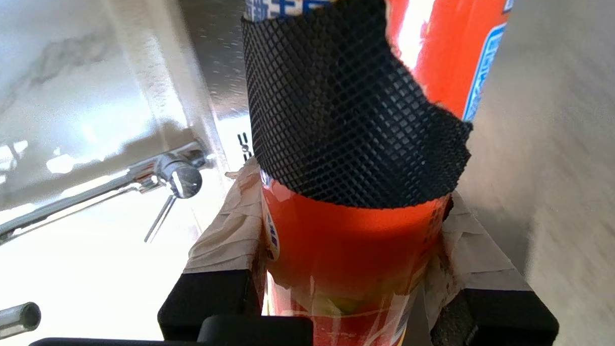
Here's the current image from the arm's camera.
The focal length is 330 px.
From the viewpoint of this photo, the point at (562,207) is 12 cm away.
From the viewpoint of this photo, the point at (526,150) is 13 cm away.
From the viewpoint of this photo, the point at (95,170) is 45 cm away.
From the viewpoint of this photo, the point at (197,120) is 46 cm away.
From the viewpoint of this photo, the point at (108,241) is 46 cm away.
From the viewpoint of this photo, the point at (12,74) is 38 cm away.
